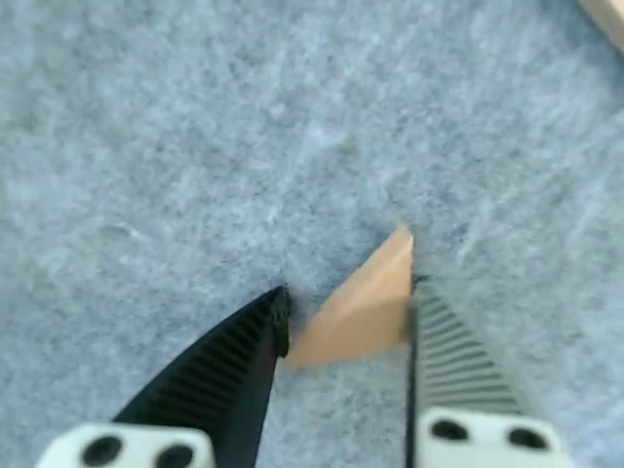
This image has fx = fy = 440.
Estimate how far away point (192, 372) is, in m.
0.09
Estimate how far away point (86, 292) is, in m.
0.11
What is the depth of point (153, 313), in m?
0.11
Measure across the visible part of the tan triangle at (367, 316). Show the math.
True span ≈ 2.3 cm
Endpoints: (338, 287), (396, 345)
Span in pixels = √((396 − 338)² + (345 − 287)²) = 82 px
